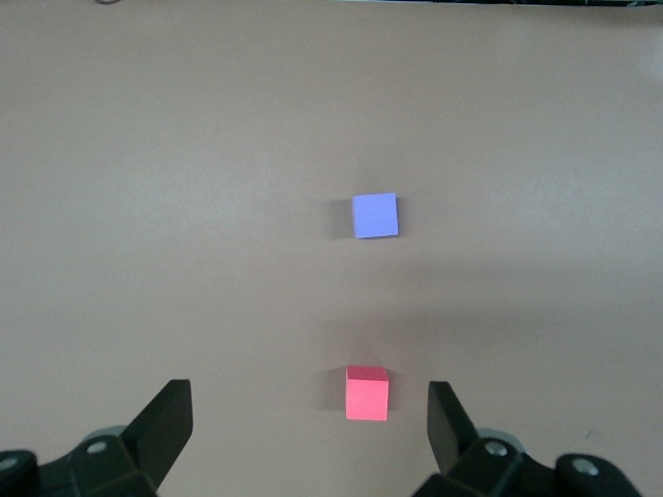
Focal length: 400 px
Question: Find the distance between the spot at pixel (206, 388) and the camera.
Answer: Approximately 656 millimetres.

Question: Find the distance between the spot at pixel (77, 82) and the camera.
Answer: Approximately 620 millimetres.

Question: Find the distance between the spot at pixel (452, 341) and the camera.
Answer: Approximately 651 millimetres.

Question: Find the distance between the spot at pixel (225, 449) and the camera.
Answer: Approximately 664 millimetres.

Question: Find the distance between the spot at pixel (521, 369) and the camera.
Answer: Approximately 655 millimetres.

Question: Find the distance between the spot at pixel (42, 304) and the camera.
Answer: Approximately 644 millimetres.

